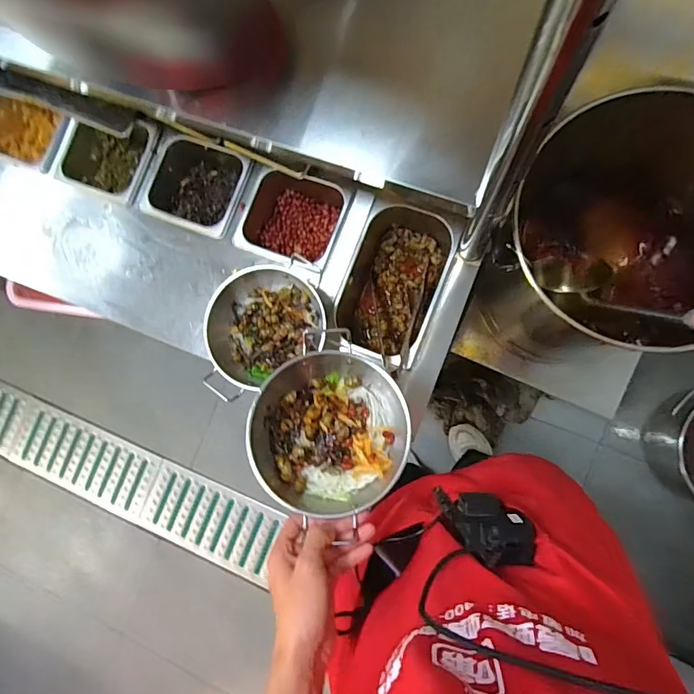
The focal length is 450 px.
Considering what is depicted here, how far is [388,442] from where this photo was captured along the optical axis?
0.56 metres

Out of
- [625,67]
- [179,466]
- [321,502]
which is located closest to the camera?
[321,502]

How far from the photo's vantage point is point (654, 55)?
0.62 m

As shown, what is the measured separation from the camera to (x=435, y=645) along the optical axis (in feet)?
1.10

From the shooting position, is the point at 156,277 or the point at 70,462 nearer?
the point at 156,277

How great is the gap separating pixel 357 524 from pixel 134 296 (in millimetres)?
566

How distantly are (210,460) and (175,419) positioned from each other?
0.610 ft

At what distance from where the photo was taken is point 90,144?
0.87m

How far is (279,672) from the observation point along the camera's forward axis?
1.302 ft

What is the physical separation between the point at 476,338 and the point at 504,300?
158mm

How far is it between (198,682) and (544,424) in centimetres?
146.8

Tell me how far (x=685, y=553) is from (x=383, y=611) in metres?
1.25

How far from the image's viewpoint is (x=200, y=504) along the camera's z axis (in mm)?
1532

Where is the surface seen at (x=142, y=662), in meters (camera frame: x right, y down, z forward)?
(-0.736, 1.133, 1.626)

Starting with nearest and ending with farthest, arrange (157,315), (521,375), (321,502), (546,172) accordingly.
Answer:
(321,502)
(157,315)
(546,172)
(521,375)

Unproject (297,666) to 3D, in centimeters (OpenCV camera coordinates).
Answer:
(-4.3, 28.0, 39.6)

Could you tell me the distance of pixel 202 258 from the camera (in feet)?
2.57

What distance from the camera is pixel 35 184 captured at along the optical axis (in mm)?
840

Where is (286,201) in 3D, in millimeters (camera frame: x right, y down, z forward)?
(-112, -268, 832)

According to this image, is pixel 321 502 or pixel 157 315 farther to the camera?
pixel 157 315

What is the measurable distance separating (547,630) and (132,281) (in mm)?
774

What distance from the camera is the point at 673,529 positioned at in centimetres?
129.1
